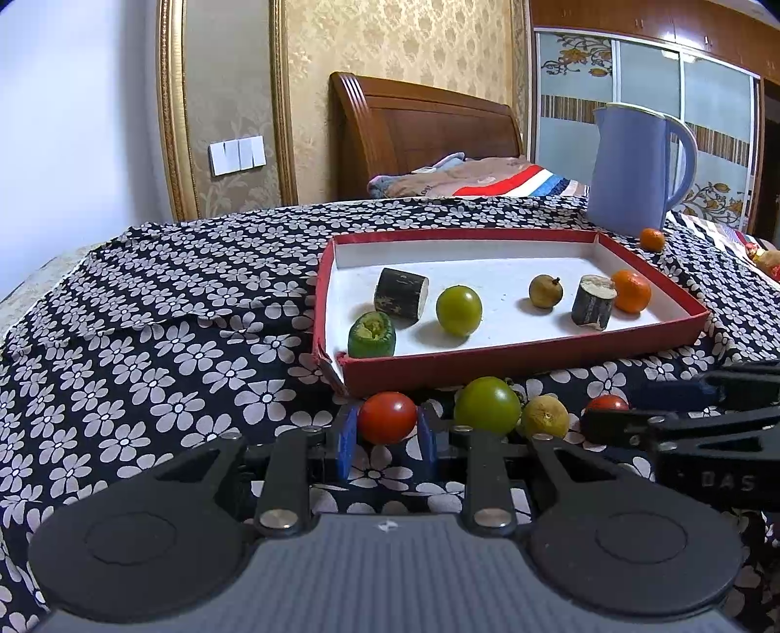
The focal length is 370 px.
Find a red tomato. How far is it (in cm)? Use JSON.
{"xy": [388, 418], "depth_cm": 14.5}
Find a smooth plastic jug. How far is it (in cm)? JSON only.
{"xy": [629, 180], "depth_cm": 48.1}
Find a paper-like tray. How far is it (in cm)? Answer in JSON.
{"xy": [527, 353], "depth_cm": 19.9}
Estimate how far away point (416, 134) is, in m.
1.394
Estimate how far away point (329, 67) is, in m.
1.046
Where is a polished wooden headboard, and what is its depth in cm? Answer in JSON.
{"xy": [424, 132], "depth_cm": 144.7}
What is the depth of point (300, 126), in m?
1.046
